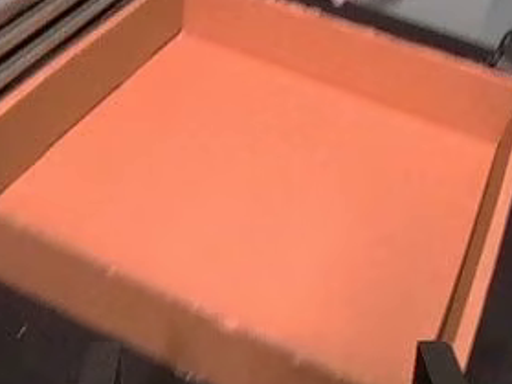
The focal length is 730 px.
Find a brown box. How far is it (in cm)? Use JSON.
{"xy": [259, 186], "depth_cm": 33.0}
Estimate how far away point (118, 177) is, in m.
0.325
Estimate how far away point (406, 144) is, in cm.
36.7
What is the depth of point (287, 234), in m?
0.309
